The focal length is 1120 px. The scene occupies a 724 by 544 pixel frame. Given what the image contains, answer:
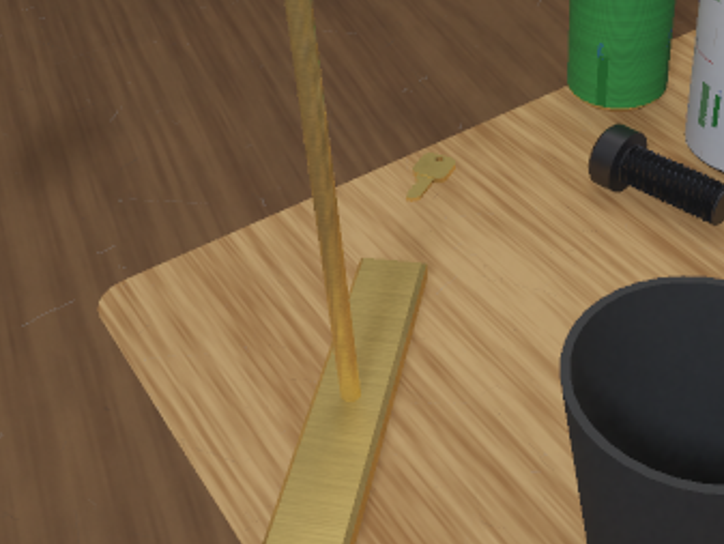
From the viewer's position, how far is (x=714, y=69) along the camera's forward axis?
506mm

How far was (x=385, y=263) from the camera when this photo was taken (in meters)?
0.495

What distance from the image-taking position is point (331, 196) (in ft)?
1.219

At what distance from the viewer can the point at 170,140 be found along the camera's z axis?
60.1 cm

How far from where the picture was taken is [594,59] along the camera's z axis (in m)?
0.565

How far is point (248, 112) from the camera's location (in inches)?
24.19

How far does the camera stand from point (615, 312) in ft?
1.162

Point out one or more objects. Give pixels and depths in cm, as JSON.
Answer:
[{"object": "cup", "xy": [701, 420], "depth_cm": 38.4}]

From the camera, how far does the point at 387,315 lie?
471 mm
